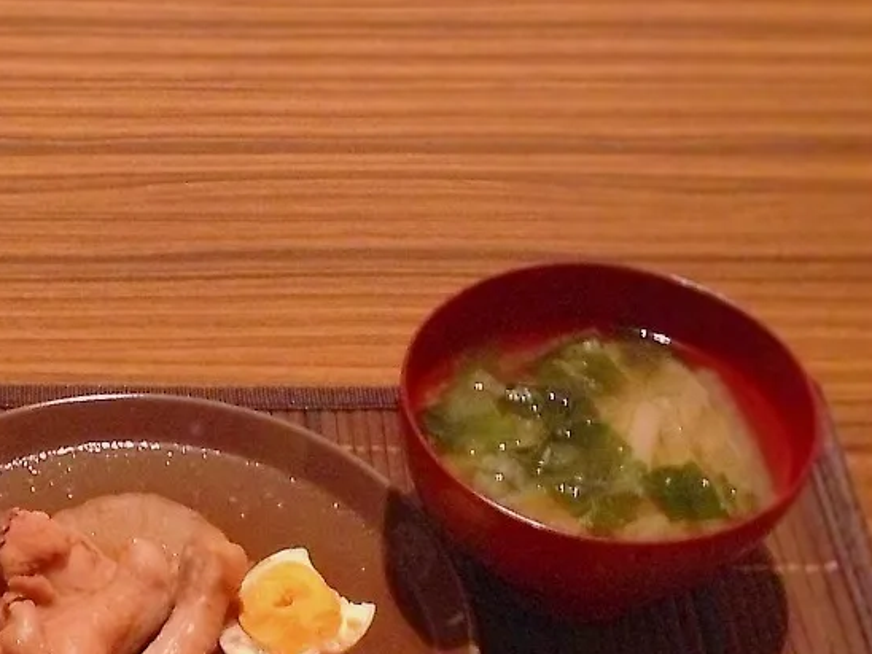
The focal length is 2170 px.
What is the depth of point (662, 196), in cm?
79.4
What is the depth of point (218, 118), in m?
0.82
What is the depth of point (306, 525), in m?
0.66
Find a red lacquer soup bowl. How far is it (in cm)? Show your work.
Location: (608, 312)
Opposite edges: (404, 427), (821, 427)
Size in the image = 821 - 404 = 417 px
Physical size ≈ 12.5 cm
Distance = focal length · physical size / size in the image = 2170 · 12.5 / 417 = 65.0 cm
